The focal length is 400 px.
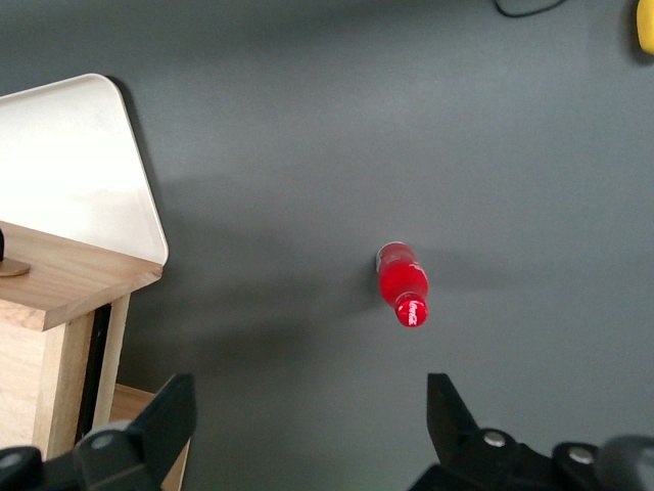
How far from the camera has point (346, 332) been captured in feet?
1.842

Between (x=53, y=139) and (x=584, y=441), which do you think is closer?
(x=53, y=139)

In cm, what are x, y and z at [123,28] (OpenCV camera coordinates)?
(-26.4, -27.5, 49.3)

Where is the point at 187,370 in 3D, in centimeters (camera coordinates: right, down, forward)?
(-21.8, 18.9, 59.3)

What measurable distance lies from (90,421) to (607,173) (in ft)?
2.089

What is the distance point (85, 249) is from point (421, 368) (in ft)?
1.469

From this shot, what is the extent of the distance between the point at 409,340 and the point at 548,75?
38.4 centimetres

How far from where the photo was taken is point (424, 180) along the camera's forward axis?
51.0 cm

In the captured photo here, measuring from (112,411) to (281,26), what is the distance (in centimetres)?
56.5

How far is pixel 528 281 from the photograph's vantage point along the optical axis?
53.0cm

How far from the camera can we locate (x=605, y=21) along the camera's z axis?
1.510 ft

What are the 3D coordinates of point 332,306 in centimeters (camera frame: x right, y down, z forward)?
(0.1, 8.5, 55.4)

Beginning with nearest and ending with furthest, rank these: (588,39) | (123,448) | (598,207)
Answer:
(123,448) → (588,39) → (598,207)

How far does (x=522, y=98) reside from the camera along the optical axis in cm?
48.2

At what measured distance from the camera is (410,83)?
0.487 metres

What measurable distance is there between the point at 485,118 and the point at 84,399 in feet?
1.714

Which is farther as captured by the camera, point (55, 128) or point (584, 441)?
point (584, 441)

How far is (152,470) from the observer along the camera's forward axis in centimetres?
11.1

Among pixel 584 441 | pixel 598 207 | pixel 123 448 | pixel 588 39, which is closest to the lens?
pixel 123 448

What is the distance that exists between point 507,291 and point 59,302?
503mm

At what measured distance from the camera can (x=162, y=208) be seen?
54.1 cm

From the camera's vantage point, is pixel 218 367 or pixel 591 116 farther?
pixel 218 367

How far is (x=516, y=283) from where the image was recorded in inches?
20.93
